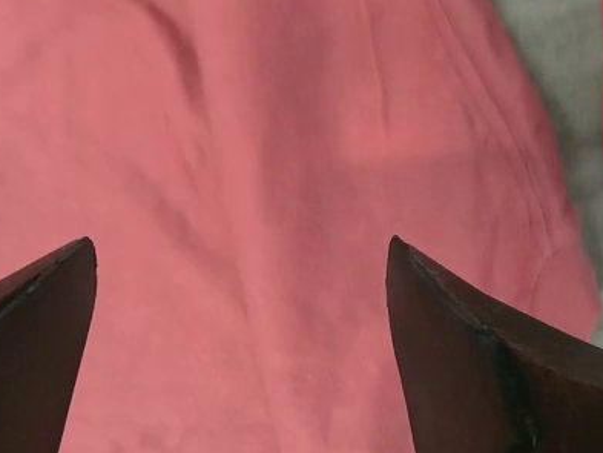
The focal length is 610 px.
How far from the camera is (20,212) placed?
28.0cm

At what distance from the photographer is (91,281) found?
14.4 cm

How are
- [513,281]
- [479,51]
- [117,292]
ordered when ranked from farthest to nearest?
[117,292], [513,281], [479,51]

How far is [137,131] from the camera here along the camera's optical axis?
25.3 centimetres

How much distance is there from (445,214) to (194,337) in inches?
4.90

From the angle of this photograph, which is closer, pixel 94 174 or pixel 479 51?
pixel 479 51

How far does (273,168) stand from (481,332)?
160mm

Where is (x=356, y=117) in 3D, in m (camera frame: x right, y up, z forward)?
(0.021, 0.041, 0.228)

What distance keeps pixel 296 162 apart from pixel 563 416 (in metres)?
0.18

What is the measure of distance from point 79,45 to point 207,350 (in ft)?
0.48

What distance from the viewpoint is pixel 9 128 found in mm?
268

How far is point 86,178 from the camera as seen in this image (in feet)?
0.87

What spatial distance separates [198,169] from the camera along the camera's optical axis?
0.823 feet

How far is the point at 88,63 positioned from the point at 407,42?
0.13m

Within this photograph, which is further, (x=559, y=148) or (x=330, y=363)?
(x=330, y=363)

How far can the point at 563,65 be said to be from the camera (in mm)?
207

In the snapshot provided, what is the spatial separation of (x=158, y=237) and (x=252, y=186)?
0.167ft

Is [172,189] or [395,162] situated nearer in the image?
[395,162]

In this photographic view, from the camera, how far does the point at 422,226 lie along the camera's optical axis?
23.5 cm

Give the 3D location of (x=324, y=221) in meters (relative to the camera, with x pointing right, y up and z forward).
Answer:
(0.009, 0.002, 0.244)

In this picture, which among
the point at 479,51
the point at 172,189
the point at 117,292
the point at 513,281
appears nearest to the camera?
the point at 479,51

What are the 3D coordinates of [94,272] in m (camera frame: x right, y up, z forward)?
(-0.051, -0.011, 0.146)

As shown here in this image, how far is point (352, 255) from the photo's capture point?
245 mm
